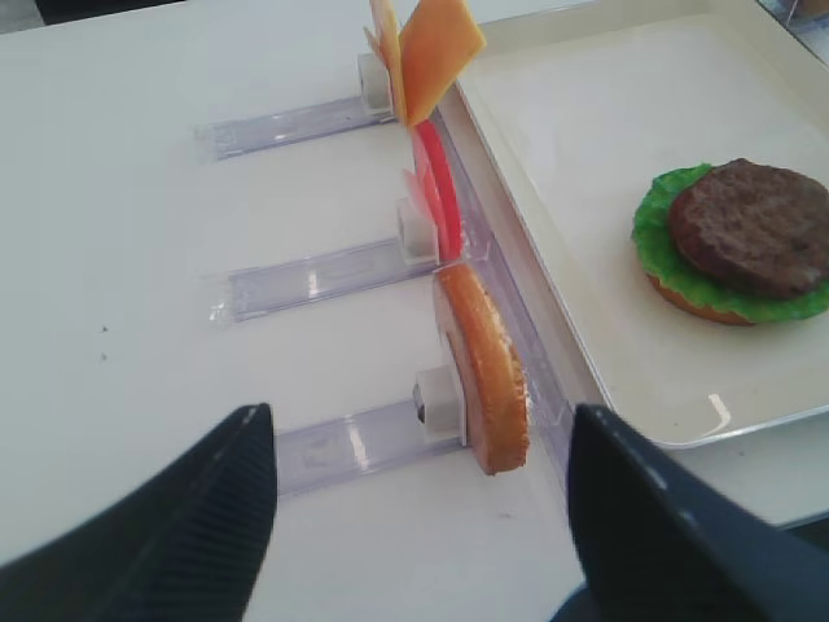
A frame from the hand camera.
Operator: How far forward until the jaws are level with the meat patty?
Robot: roughly 22.9 centimeters
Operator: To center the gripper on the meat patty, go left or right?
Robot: right
